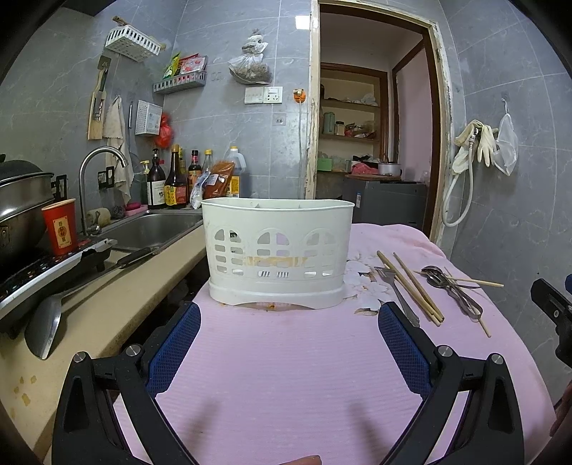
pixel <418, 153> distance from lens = 140 cm
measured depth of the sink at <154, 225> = 75 cm
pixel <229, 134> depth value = 90 cm
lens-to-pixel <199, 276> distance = 41 cm
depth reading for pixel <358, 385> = 16 cm
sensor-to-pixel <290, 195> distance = 99 cm
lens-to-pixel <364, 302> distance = 28 cm
